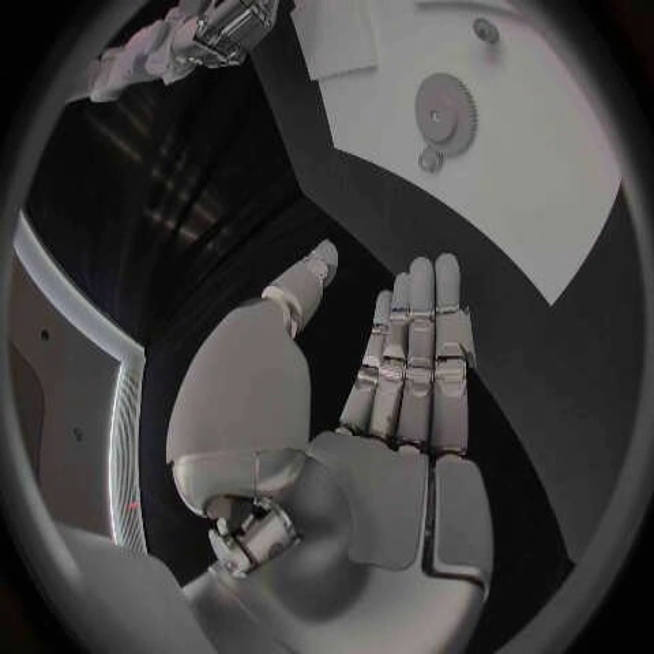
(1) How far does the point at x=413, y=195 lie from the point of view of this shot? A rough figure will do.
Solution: About 0.19 m
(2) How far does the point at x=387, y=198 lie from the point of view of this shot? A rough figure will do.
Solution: About 0.24 m
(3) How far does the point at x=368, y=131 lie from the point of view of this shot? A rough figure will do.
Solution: About 0.18 m
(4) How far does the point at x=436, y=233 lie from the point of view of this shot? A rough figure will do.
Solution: About 0.19 m
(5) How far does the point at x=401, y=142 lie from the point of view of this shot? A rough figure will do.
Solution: About 0.15 m
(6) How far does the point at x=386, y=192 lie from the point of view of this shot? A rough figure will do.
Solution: About 0.24 m
